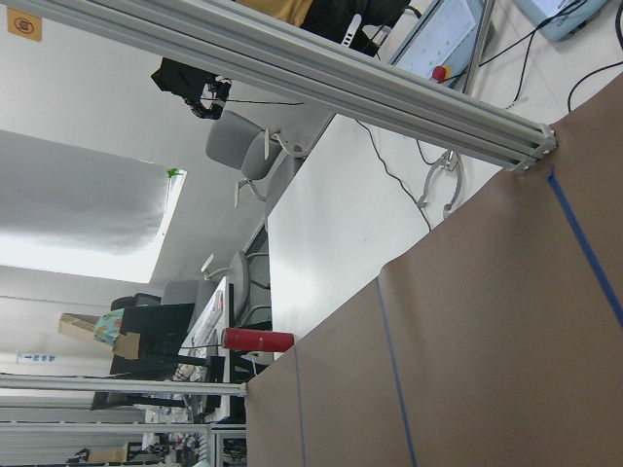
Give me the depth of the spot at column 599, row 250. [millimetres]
504 mm.
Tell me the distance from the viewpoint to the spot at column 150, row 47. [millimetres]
408 mm.
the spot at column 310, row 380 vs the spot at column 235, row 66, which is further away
The spot at column 310, row 380.
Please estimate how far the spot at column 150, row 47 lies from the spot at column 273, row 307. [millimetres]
1325 mm.
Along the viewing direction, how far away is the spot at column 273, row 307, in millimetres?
1655 mm.
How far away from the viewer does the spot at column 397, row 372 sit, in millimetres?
788 mm.
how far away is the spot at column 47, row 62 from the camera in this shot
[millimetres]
2515 mm.
